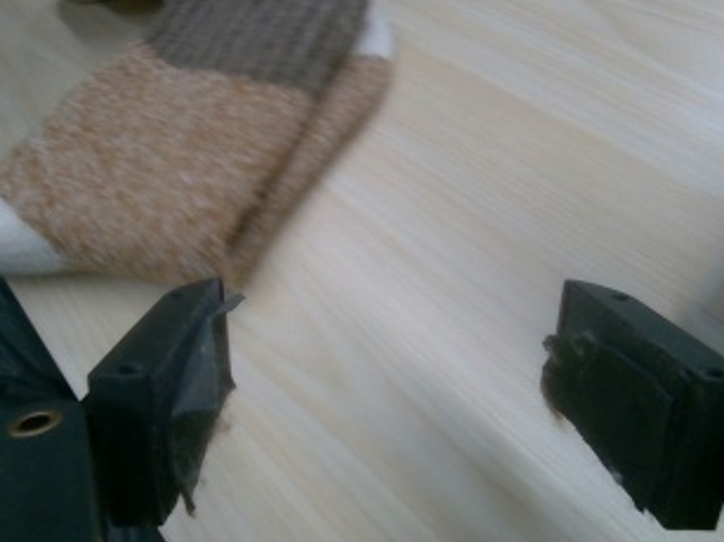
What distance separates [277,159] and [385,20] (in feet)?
0.362

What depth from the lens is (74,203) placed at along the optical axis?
0.541 feet

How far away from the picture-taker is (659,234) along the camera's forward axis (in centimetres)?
16.5

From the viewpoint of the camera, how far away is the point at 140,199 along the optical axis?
165mm

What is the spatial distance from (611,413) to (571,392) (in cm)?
1.2

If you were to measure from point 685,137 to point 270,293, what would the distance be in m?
0.155

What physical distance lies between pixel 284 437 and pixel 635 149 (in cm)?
15.4

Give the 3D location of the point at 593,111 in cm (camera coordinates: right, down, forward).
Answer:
(8.7, -6.0, 19.6)

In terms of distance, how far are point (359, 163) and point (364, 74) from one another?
0.136 ft

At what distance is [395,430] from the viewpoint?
14.2 cm

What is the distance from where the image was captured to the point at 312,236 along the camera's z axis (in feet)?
0.593

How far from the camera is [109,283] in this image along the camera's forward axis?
0.181 m

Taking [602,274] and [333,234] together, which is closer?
[602,274]

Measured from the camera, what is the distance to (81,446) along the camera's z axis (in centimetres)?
5.8

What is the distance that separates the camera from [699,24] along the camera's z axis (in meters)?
0.215

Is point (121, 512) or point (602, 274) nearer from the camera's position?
point (121, 512)

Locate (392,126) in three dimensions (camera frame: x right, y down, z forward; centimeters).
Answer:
(1.2, -5.8, 20.5)

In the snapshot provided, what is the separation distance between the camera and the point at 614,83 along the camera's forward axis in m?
0.202

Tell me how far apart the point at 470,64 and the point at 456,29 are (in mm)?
26

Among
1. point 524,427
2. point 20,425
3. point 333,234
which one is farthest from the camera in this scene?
point 333,234

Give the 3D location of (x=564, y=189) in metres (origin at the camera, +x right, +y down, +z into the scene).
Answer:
(0.069, -0.028, 0.178)

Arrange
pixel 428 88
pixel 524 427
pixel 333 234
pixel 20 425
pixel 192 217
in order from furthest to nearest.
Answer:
pixel 428 88, pixel 333 234, pixel 192 217, pixel 524 427, pixel 20 425
